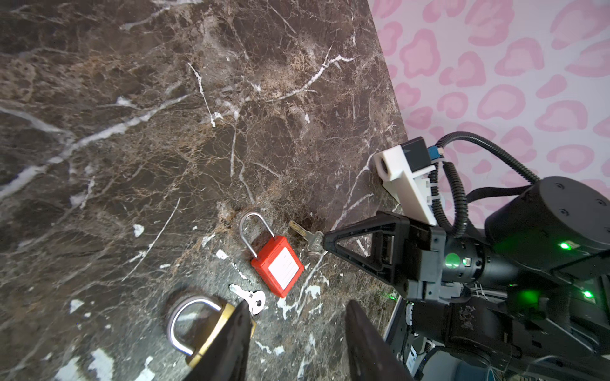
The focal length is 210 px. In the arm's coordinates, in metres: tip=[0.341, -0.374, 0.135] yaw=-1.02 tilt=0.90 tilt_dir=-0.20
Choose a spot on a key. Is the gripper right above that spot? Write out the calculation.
Key: pixel (255, 298)
Going straight down, the gripper lands at: (201, 269)
Gap right in the image ≈ 0.052 m
Gap up in the image ≈ -0.033 m
Image right, in the arm's axes = (cos(yaw), sin(yaw)) = (cos(-1.02), sin(-1.02)) = (0.523, -0.852)
Image up, in the arm's axes = (-sin(yaw), cos(yaw)) = (0.852, 0.523)
Move = gap right × image right + gap up × image up = 0.052 × (0.523, -0.852) + (-0.033) × (0.852, 0.523) = (-0.001, -0.062) m
Target = tip + move = (0.341, -0.374) + (-0.001, -0.062) = (0.340, -0.436) m
Length of the move = √((-0.001)² + (-0.062)²) = 0.062 m
Lined up (within 0.02 m)? 0.062 ≥ 0.02, so no
